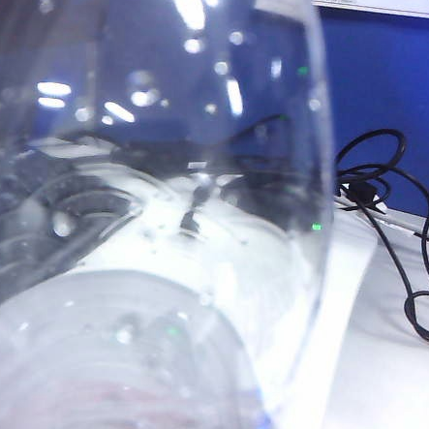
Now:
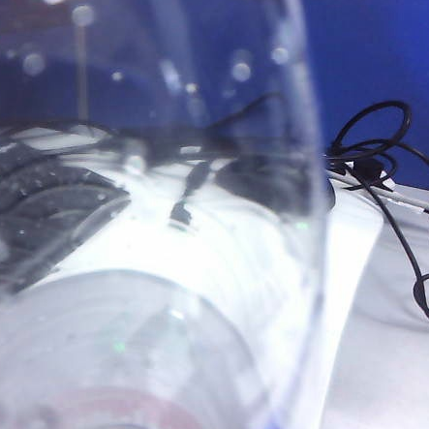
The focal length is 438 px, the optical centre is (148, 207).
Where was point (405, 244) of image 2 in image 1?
[398, 263]
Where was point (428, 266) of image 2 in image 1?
[418, 285]
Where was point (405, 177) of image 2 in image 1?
[397, 202]
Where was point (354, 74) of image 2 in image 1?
[354, 102]
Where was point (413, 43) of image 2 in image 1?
[410, 76]
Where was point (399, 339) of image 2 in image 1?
[388, 350]
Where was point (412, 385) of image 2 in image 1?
[398, 393]
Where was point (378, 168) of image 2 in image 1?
[371, 192]
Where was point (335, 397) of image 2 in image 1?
[327, 400]
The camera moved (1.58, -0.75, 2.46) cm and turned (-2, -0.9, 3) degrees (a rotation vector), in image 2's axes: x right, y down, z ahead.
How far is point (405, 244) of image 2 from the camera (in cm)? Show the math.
In image 1: (398, 263)
Lens distortion: small
Without the rotation = (398, 263) rotated by (2, 0.9, -3) degrees = (409, 235)
Parallax in y = 235 - 244 = -9 px, too small to triangulate
Estimated depth: about 39.0 cm
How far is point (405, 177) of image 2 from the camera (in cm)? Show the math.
In image 1: (397, 202)
Lens distortion: small
Without the rotation = (397, 202) rotated by (2, 0.9, -3) degrees = (406, 173)
Parallax in y = 173 - 177 = -4 px, too small to triangulate
Estimated depth: about 54.5 cm
